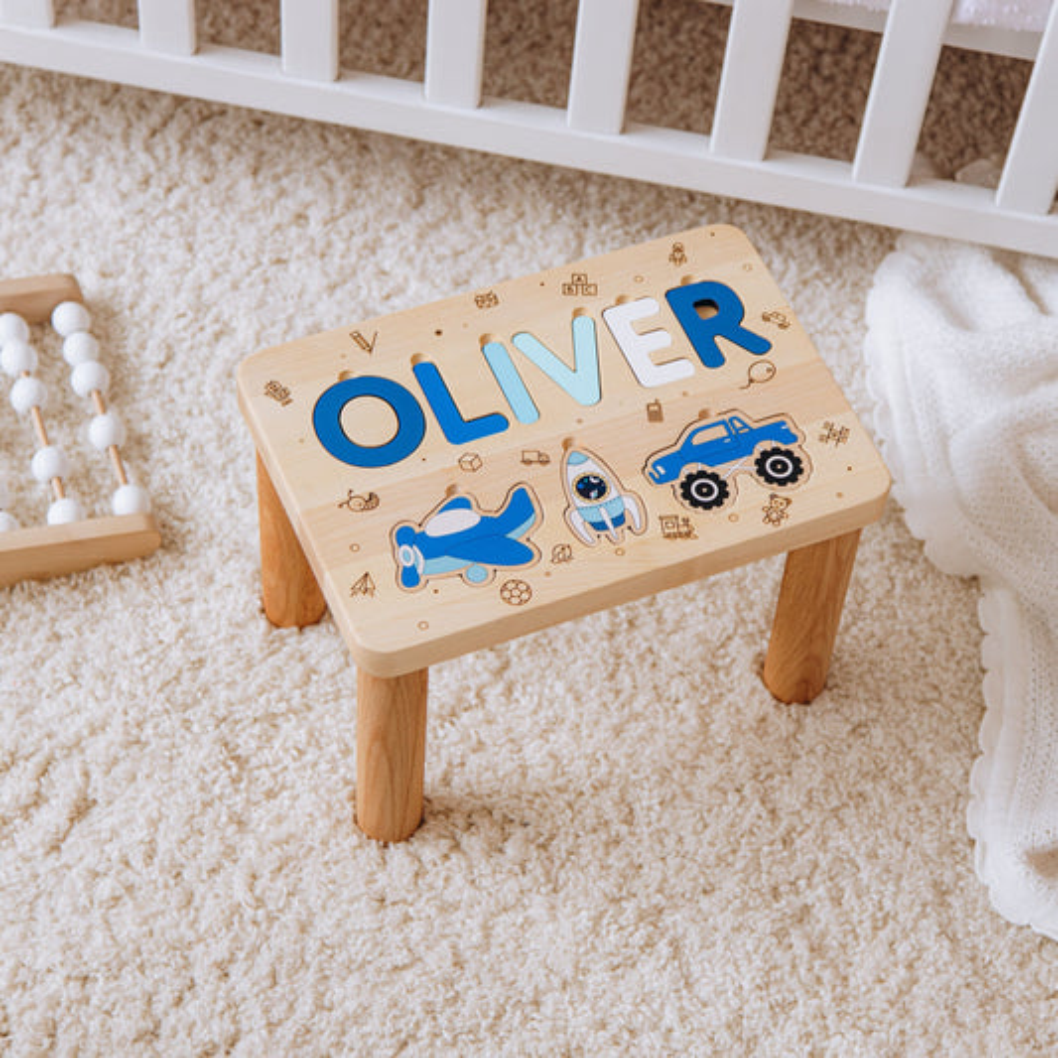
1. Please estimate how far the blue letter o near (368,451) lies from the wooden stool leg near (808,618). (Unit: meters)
It comes to 0.35 m.
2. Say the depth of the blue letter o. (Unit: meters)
It's roughly 1.59 m from the lens.
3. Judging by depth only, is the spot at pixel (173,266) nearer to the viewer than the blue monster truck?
no
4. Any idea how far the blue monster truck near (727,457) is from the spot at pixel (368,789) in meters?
Straight line: 0.33 m.
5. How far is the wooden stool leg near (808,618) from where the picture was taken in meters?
1.71 m, roughly.
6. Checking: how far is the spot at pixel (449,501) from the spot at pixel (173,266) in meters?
Somewhere around 0.55 m.
